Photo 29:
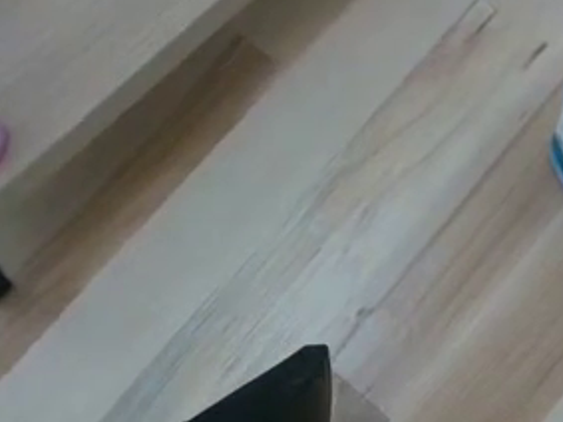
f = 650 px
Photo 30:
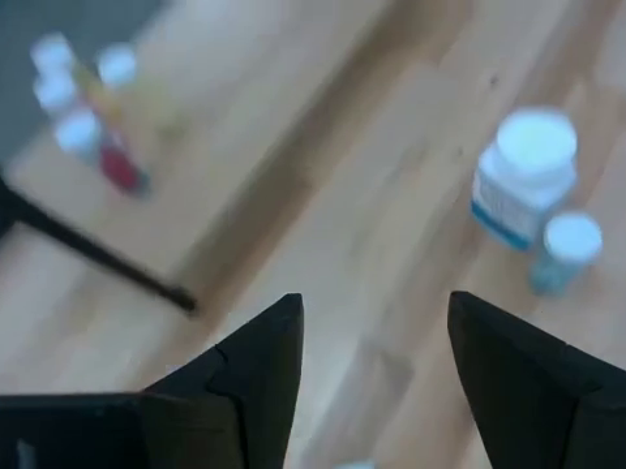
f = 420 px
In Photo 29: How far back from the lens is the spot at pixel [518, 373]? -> It's about 22.6 cm away.
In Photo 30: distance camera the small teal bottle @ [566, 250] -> Somewhere near 20.5 cm.
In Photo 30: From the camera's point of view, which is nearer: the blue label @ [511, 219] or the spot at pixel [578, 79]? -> The blue label @ [511, 219] is in front.
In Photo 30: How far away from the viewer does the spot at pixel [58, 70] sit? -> I'd estimate 29.6 cm.
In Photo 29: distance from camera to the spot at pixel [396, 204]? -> About 26.0 cm from the camera.
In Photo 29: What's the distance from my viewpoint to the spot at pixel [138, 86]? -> Depth: 26.1 cm.
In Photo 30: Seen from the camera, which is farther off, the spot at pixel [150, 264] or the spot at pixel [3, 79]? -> The spot at pixel [3, 79], it's more distant.
